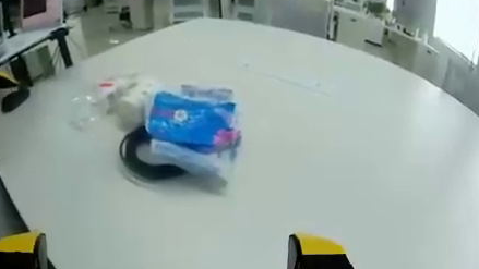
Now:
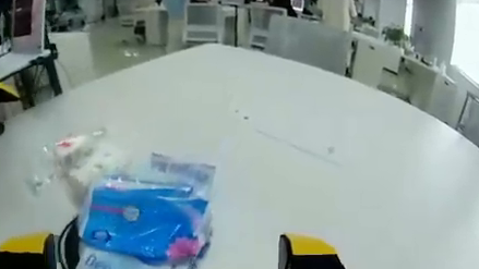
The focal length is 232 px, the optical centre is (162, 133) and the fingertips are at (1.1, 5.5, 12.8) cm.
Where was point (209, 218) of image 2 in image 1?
[237, 119]
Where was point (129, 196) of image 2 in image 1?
[180, 102]
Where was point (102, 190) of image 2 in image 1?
[161, 95]
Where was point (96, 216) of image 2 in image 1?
[156, 118]
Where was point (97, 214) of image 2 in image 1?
[156, 116]
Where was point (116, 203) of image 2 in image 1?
[170, 107]
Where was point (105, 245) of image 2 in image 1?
[166, 137]
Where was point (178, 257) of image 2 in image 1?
[222, 143]
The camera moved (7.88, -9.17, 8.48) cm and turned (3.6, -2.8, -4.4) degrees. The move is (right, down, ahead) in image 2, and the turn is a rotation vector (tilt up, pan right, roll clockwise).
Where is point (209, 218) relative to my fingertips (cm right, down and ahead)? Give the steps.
Match in image 1: (237, 119)
Lens distortion: too large to triangulate
Estimated depth ≈ 25.8 cm
Right of the camera ≈ 5.6 cm
Down from the camera ≈ 10.2 cm
Offset = (right, down, depth) - fingertips = (5.6, 10.2, 25.8) - (1.1, 5.5, 12.8) = (4.5, 4.7, 13.0) cm
Between the fingers? no
